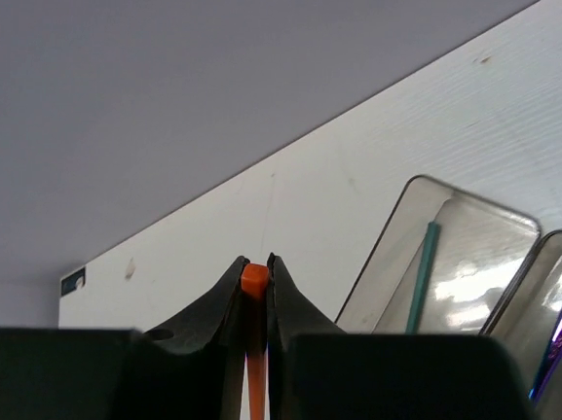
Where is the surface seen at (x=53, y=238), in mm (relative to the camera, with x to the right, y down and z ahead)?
(-338, 43, 556)

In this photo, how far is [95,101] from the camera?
30.7 cm

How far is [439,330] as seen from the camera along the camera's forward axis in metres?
0.264

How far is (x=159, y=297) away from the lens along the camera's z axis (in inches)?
19.62

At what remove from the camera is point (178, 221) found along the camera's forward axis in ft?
1.650

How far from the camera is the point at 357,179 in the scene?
0.334 meters

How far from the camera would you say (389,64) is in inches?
12.32

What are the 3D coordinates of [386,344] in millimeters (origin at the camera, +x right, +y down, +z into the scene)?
(9, 12, 33)

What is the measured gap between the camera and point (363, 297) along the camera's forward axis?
30.7 cm

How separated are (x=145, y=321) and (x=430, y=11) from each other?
18.71 inches

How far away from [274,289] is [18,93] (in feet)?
0.956

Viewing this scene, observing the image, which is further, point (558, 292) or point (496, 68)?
point (496, 68)

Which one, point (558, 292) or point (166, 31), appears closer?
point (558, 292)

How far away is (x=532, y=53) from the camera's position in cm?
26.2

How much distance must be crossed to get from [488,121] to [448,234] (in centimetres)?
8.5

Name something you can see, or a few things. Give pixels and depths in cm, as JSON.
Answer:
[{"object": "orange chopstick", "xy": [254, 277], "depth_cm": 11.5}, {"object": "purple utensil", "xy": [560, 330], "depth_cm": 22.0}, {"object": "green chopstick", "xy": [423, 276], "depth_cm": 27.8}]

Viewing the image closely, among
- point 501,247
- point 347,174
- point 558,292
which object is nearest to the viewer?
point 558,292

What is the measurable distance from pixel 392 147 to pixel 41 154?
32.5 cm
